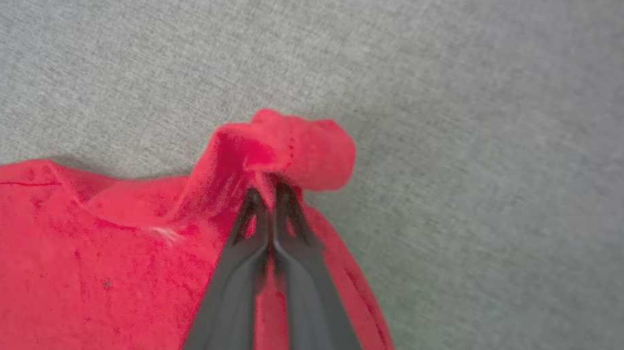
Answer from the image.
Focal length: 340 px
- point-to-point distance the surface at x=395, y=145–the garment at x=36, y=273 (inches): 6.0
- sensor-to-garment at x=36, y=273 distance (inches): 4.8
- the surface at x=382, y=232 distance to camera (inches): 5.0
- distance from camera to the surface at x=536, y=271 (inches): 5.0
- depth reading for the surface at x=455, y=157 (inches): 5.0
